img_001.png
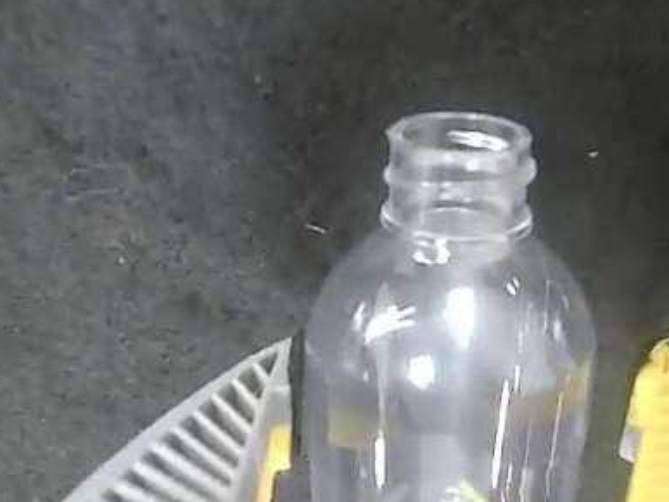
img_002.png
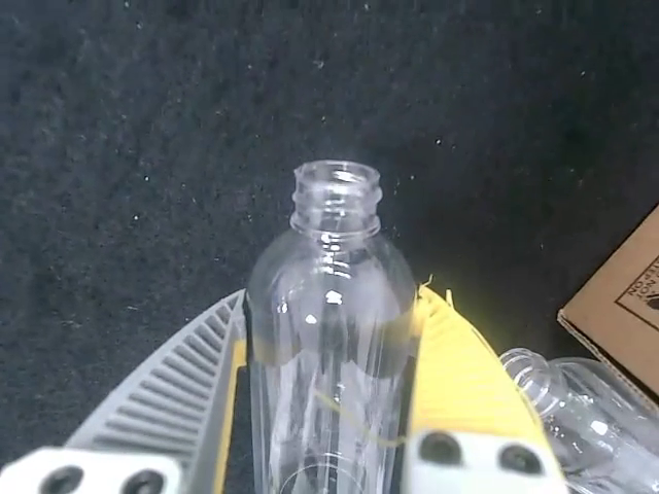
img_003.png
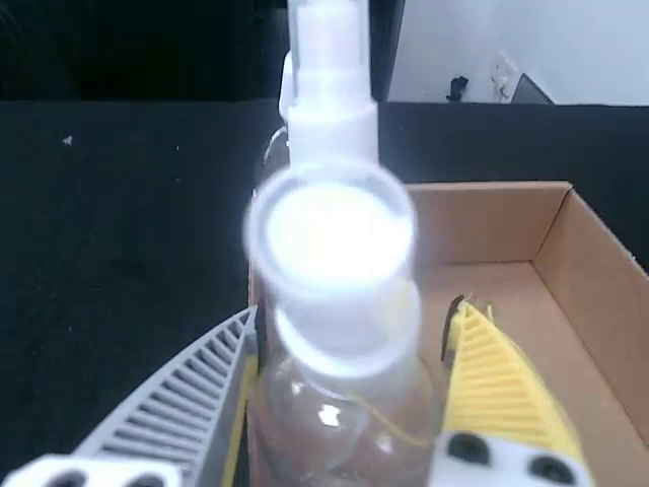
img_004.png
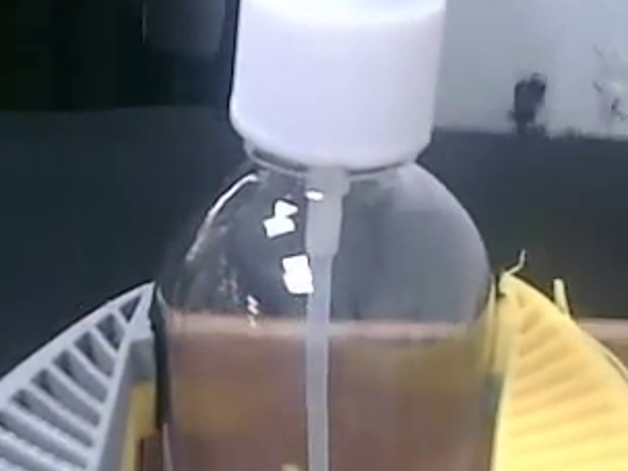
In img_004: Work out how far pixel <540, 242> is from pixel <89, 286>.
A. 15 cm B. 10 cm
A
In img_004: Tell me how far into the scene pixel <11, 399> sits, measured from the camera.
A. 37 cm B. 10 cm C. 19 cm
B
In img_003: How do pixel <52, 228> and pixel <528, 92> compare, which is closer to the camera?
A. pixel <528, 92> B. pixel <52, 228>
B
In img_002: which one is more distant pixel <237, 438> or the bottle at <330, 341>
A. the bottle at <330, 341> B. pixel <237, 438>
B
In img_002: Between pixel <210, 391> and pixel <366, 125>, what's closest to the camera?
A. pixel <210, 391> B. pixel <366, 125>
A
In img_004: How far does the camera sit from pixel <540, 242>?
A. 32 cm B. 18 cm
A
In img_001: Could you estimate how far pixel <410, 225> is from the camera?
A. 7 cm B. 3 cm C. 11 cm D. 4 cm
C
